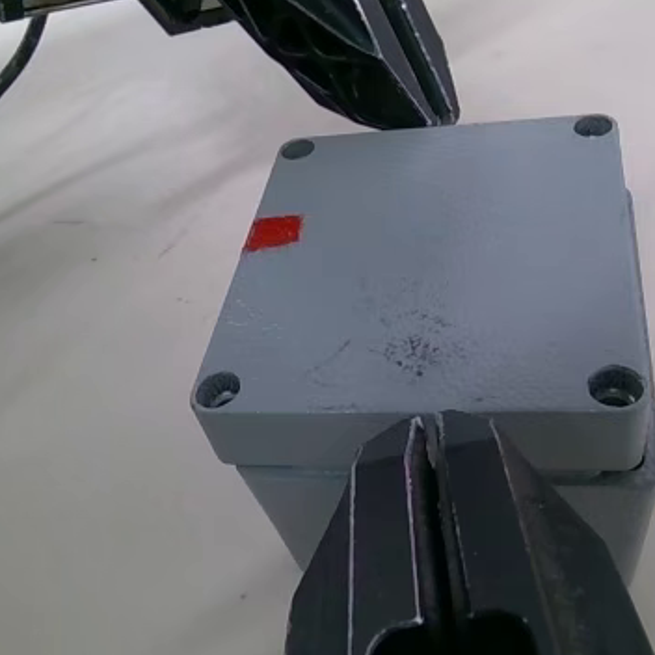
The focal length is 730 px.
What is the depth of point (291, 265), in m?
0.126
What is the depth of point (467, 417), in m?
0.099
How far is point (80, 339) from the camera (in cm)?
21.5
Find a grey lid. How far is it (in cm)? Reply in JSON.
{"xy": [458, 274], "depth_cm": 11.9}
